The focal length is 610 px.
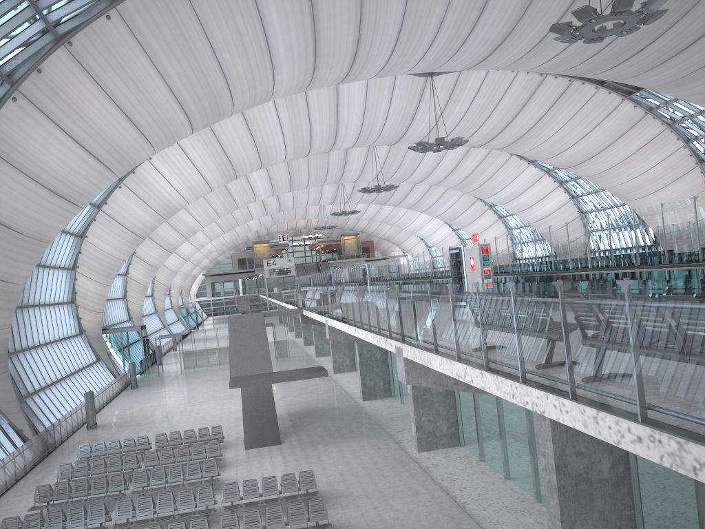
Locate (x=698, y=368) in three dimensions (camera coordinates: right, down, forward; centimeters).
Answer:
(218, 66, 384)

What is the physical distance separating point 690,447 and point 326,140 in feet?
142

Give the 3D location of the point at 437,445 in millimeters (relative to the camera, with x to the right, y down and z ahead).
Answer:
(3004, 6410, 21571)

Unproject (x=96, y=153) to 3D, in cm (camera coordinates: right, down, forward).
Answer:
(-1052, -453, 2504)

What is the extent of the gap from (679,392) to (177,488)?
17.5 meters

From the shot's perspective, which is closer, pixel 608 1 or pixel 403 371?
pixel 403 371

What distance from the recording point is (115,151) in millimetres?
25794

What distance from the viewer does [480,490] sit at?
56.6 feet

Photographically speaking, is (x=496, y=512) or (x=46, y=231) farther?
(x=46, y=231)

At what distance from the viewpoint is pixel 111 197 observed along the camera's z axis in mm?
39608

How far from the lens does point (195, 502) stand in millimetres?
17120

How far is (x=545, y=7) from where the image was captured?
1078 inches

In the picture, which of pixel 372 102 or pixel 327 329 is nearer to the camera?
pixel 327 329

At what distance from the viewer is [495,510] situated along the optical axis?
621 inches

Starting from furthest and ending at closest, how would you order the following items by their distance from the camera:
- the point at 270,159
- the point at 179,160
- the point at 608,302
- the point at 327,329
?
the point at 270,159 → the point at 179,160 → the point at 327,329 → the point at 608,302

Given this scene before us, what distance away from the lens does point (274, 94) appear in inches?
1179

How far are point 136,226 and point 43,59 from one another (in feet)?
76.0

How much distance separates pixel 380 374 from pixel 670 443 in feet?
90.6

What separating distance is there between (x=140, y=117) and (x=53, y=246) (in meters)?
14.7

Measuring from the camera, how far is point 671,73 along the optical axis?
109ft

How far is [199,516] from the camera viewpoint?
1718 centimetres

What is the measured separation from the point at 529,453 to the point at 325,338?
35618 millimetres

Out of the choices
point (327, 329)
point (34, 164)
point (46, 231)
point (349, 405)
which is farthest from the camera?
point (349, 405)
